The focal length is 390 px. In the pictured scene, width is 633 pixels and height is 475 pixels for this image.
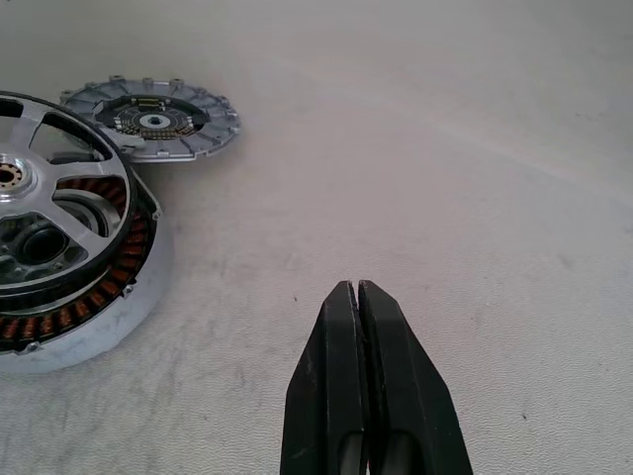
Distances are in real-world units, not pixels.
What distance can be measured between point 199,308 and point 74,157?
0.087 meters

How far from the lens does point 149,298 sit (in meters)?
0.151

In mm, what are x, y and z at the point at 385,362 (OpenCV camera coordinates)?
(13, 23, 70)

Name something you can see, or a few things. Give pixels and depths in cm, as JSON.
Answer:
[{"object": "spoked rotor", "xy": [48, 224], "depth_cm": 15.5}, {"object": "lid", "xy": [150, 119], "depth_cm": 21.0}]

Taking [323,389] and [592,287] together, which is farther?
[592,287]

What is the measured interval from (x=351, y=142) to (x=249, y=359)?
0.137 metres

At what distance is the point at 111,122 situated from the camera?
0.199m

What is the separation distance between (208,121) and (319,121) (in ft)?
0.218

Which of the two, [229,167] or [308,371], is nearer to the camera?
[308,371]

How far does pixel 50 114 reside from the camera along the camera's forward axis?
16.5cm

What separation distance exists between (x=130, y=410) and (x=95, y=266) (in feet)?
0.175

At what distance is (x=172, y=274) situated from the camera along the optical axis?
6.80 inches

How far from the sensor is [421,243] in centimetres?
19.0

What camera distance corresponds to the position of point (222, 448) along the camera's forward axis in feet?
0.436

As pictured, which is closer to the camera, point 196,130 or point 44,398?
point 44,398

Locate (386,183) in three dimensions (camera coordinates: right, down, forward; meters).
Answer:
(0.041, -0.029, 0.211)

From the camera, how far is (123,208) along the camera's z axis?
0.161 m

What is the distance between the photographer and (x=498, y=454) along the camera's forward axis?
13.6 centimetres
